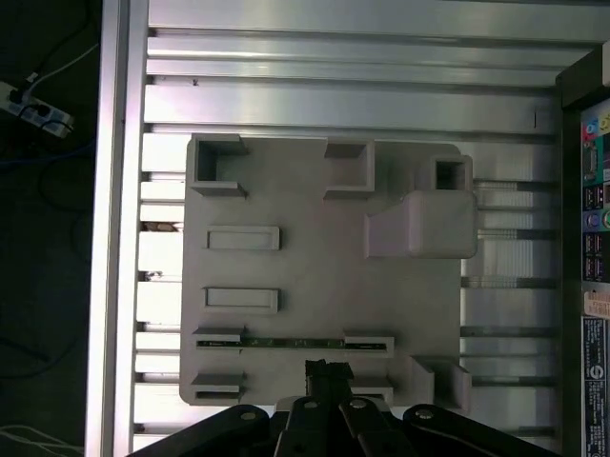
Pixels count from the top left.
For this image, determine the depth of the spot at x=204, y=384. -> 26.8 cm
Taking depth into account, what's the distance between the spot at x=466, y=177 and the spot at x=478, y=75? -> 10.8 cm
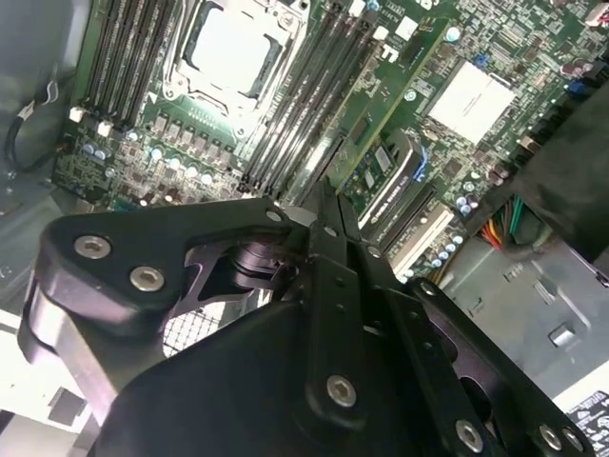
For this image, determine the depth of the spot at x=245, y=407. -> 6.2 cm
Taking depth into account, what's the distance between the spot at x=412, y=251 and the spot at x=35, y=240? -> 27.1 cm
